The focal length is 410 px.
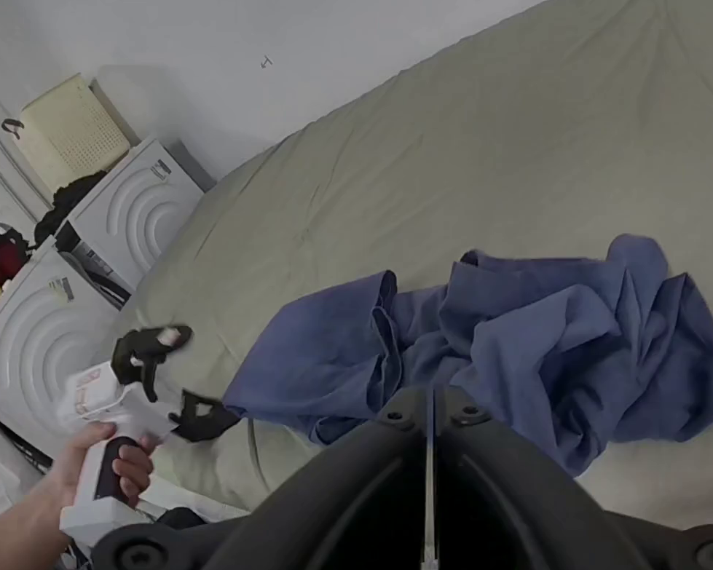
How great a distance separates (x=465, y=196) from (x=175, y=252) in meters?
1.01

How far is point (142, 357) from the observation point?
1.376 feet

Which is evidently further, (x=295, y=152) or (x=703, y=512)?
(x=295, y=152)

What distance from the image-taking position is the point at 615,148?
33.3cm

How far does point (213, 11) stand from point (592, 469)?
1.59m

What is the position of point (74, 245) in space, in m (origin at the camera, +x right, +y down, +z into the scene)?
(-1.014, -0.095, 1.277)

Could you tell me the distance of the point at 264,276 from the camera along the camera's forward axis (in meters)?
0.65

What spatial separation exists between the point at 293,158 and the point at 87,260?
87.9cm

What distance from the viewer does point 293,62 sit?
1.28 meters

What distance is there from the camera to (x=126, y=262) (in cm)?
137.3

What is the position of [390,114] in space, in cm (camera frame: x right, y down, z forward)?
(6.6, -36.5, 83.6)

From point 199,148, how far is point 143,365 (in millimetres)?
1533

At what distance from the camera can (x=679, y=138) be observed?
282 millimetres

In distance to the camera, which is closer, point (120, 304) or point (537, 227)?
point (537, 227)

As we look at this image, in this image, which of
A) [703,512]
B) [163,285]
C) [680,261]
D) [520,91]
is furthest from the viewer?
[163,285]

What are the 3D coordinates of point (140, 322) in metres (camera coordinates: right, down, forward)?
(-0.546, 0.108, 0.968)

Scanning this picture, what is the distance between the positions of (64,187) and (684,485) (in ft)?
6.35

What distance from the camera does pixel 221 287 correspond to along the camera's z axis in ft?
2.44

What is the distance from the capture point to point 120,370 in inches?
16.37

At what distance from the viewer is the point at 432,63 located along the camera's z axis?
0.96 metres

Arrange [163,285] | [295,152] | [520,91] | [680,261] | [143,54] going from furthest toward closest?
[143,54], [295,152], [163,285], [520,91], [680,261]

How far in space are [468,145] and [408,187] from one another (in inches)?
3.98

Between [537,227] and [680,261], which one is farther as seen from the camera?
[537,227]
